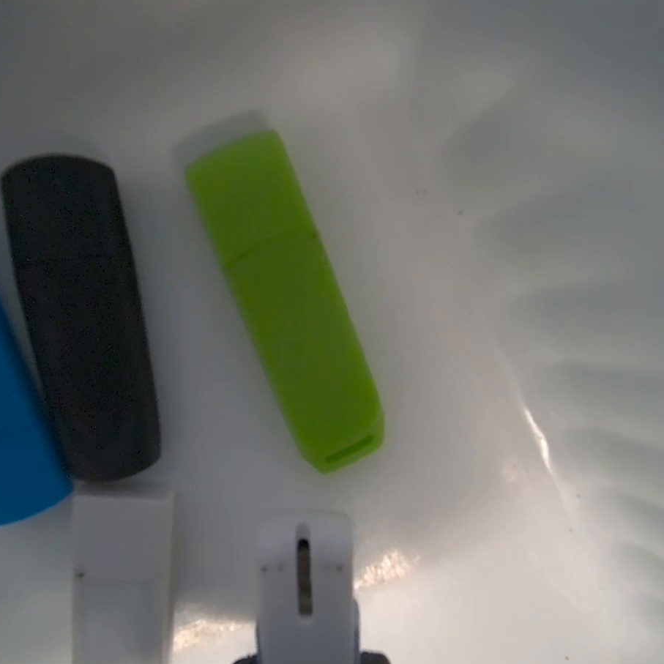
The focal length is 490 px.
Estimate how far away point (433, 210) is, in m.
0.10
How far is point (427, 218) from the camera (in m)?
0.10
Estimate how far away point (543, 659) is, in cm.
12.0
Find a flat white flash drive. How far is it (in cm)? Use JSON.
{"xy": [125, 618], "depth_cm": 10.4}
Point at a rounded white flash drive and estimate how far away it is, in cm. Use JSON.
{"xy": [306, 594], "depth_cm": 8.4}
